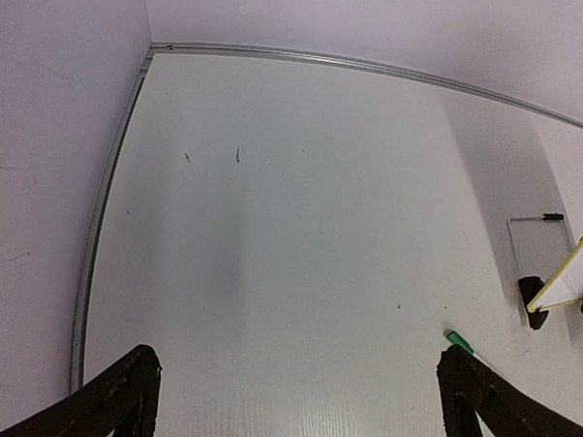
> Where along the depth axis is the metal strip at <78, 345>, counting from the camera?
About 10.8 inches from the camera.
> Does the metal strip at <78, 345> sit on the left-hand side of the gripper in this picture?
yes
> Along the gripper's pointing direction, would the whiteboard at <306, 214> lie beyond a 4.5 inches advance?
yes
> Up or down relative to the camera picture to get the arm pointing at the metal strip at <78, 345>?
I'd say down.
